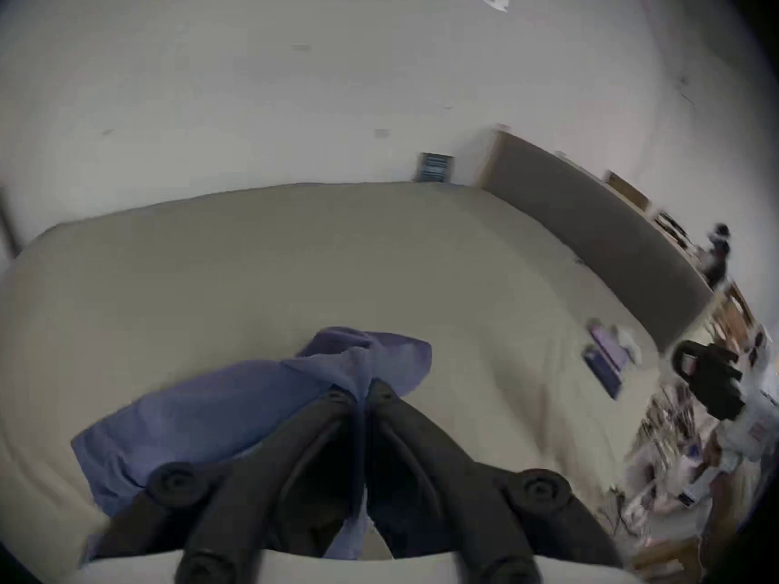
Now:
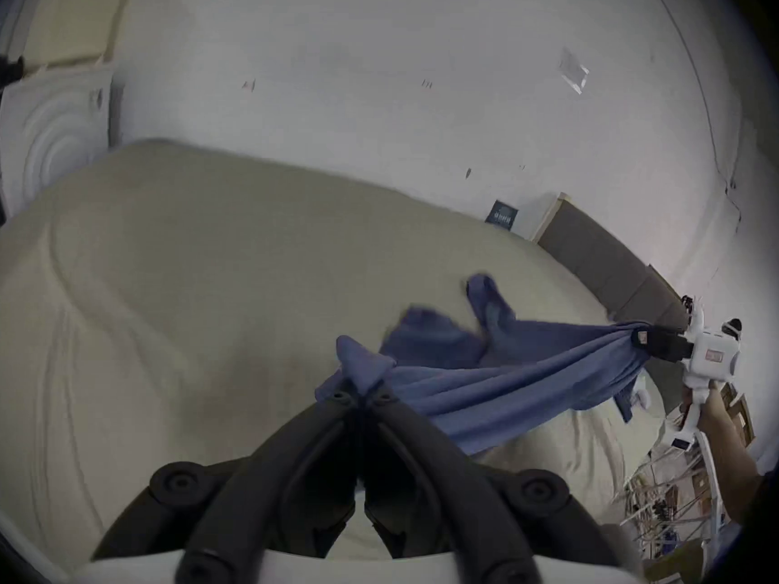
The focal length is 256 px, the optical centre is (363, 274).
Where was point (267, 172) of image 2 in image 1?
[144, 234]
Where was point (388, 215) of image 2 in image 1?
[279, 239]
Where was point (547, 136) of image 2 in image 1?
[467, 65]
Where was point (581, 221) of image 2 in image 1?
[529, 153]
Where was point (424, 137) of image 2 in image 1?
[313, 112]
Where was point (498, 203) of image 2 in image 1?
[425, 156]
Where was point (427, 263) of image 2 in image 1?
[329, 303]
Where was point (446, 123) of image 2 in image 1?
[335, 87]
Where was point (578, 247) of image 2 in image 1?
[532, 184]
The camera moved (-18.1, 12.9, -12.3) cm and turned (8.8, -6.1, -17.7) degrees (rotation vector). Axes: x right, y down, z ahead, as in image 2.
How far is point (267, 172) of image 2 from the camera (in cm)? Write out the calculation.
Same point in image 1: (144, 234)
Lens distortion: too large to triangulate
Depth ≈ 71.6 cm
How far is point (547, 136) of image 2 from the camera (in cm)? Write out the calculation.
Same point in image 1: (467, 65)
Lens distortion: too large to triangulate
Depth ≈ 93.3 cm
